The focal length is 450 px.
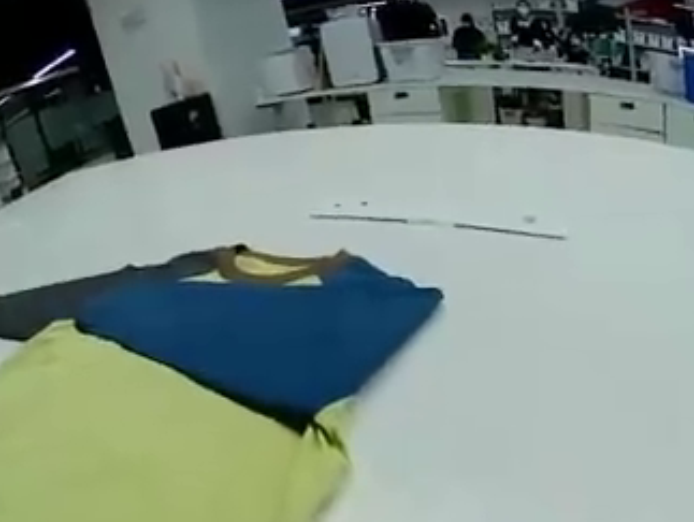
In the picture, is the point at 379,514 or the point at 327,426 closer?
the point at 379,514

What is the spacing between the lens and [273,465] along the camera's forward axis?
205mm

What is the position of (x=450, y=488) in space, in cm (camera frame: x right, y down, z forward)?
(5.0, 9.7, 18.0)

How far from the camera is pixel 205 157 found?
1.04 metres

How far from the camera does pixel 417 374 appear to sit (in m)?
0.26

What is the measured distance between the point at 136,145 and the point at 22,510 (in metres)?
3.40

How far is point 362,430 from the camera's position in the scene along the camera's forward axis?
222mm

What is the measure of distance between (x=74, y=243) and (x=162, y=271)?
322mm

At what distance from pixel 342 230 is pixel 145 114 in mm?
3044

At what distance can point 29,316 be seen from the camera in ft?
1.35

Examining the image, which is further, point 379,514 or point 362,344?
point 362,344

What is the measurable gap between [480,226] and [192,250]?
0.32m

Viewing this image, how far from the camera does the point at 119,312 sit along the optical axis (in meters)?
0.37

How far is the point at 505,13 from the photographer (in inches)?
194.66

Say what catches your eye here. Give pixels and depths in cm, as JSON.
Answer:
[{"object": "garment", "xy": [145, 435], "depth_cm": 23.2}, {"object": "grey sleeve", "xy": [26, 299], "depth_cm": 46.4}]

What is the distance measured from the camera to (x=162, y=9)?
2.58m

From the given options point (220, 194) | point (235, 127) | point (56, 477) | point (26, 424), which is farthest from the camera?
point (235, 127)

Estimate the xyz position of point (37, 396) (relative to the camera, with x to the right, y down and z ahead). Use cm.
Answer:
(-23.6, 9.9, 27.9)
